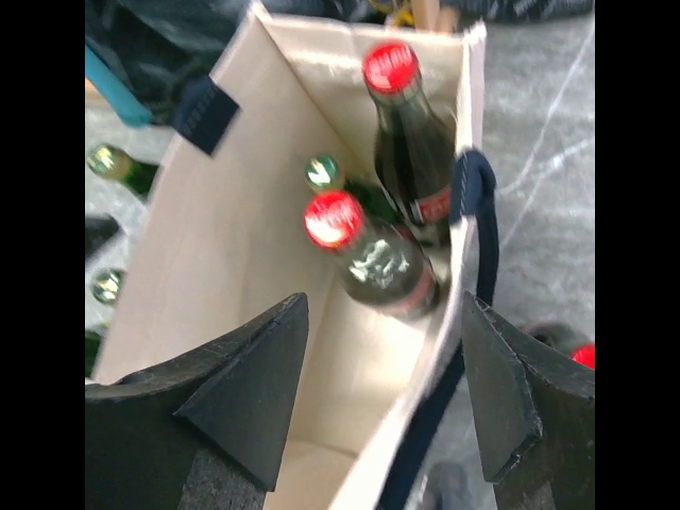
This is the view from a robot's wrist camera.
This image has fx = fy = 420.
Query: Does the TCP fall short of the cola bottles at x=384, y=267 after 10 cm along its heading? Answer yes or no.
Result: no
